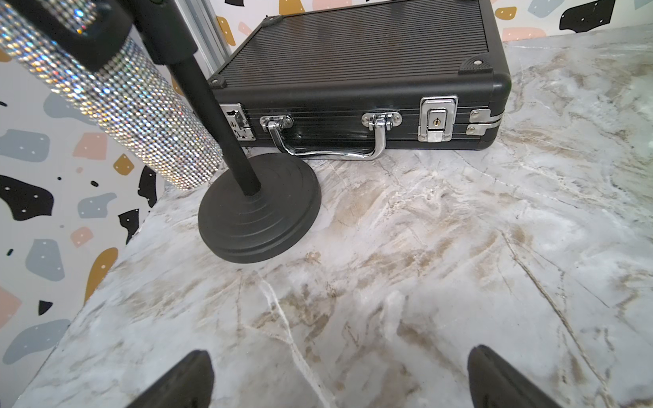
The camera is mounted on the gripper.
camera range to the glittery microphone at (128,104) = 0.126 m
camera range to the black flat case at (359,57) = 0.259 m
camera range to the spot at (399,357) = 0.151 m
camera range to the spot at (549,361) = 0.134 m
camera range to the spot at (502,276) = 0.165 m
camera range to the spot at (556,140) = 0.224 m
